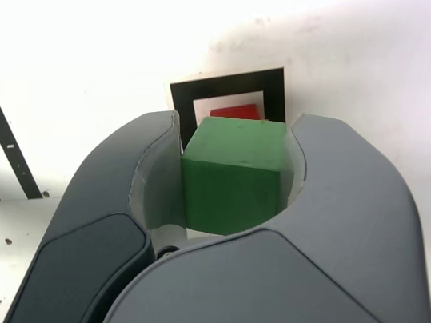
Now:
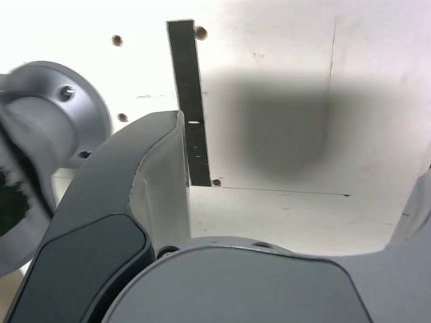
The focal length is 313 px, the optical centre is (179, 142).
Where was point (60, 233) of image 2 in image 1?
on the gripper
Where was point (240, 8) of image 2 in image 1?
[10, 58]
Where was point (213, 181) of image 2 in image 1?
[43, 193]
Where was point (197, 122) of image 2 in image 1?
[13, 146]
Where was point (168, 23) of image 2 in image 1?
out of view
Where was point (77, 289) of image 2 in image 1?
on the gripper
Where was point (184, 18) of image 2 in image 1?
out of view
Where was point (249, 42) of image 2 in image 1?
[25, 81]
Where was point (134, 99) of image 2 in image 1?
out of view
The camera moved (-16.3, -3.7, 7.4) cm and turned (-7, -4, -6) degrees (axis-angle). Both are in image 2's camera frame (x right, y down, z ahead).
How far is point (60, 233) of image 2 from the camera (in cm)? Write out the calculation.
In image 1: it moves with the camera, so can't triangulate
Depth by eye ≈ 7.2 cm
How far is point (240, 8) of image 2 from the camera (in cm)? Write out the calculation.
In image 1: (10, 58)
Lens distortion: small
With the camera's turn undone = (10, 58) rotated by (7, 4, 6) degrees = (42, 3)
Shift in x = 42 − 240 = -198 px
Pixels from centre = 42 − 179 = -137 px
Depth = (focal length × move right − pixels from centre × move ahead) ÷ shift = (313 × (-16.3) − (-137) × 7.4) ÷ (-198) = (-5101.9 − (-1013.8)) ÷ (-198) = -4088.1 ÷ (-198) = 20.6 cm
